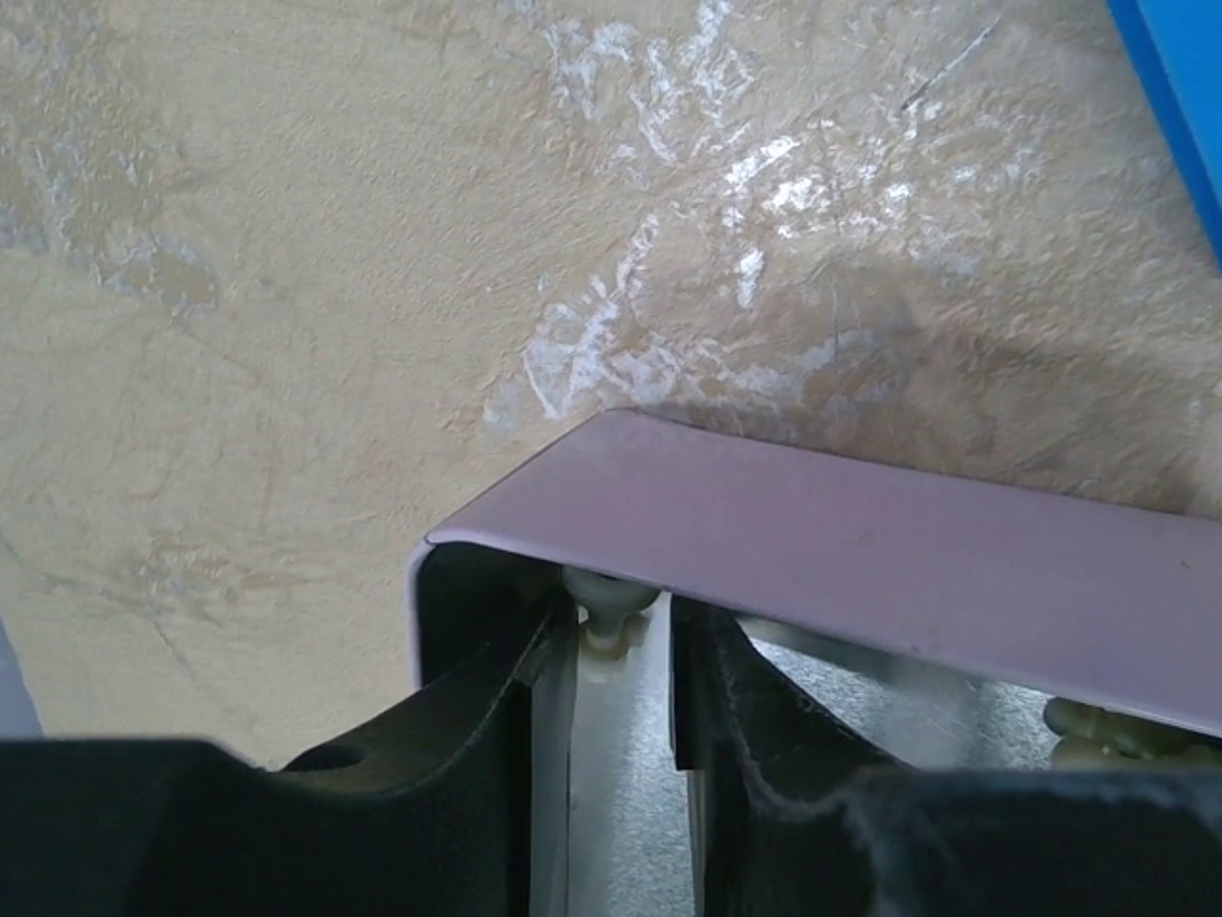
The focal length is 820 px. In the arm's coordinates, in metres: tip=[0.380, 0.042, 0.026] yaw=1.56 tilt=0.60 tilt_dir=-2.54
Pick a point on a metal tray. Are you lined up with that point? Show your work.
Metal tray: pixel (927, 572)
Spot straight below the gripper: (655, 582)
Error right in the image ≈ 0.050 m
Error up in the image ≈ 0.029 m
Image right, in the arm's axes = (cos(yaw), sin(yaw)) = (cos(1.56), sin(1.56)) = (0.011, 1.000)
Image up, in the arm's axes = (-sin(yaw), cos(yaw)) = (-1.000, 0.011)
Move = error right × image right + error up × image up = 0.050 × (0.011, 1.000) + 0.029 × (-1.000, 0.011) = (-0.028, 0.050) m
New position = tip + move = (0.380, 0.042) + (-0.028, 0.050) = (0.352, 0.092) m
Length of the move = √((-0.028)² + 0.050²) = 0.057 m
Lined up (within 0.02 m)? 0.057 ≥ 0.02, so no
